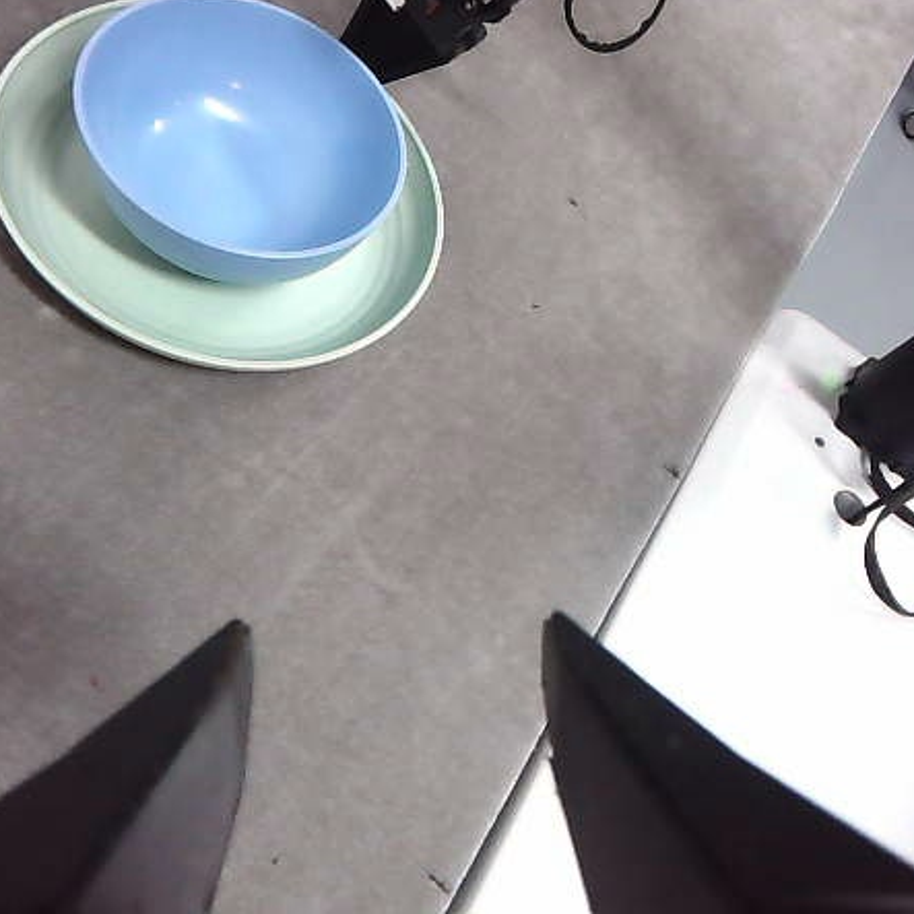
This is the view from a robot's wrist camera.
On the wrist camera, does the arm need to shift up or down to be pointed dead at the blue bowl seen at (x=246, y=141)?
up
In this wrist-cam shot, is the green plate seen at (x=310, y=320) right of the fingers? (Y/N)
N
The blue bowl: how far in front of the fingers, along the direction the hand points? Round it. Don't use digits.
thirty-six centimetres
Where's the blue bowl relative to the claw, left or right?
left
